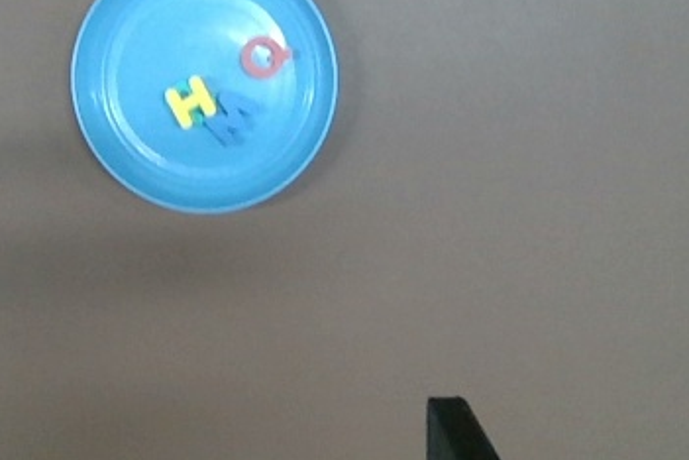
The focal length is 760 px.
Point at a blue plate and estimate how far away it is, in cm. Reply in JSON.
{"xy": [205, 65], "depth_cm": 57.9}
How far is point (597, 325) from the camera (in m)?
0.588
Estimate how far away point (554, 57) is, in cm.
57.0
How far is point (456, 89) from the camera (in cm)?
57.6
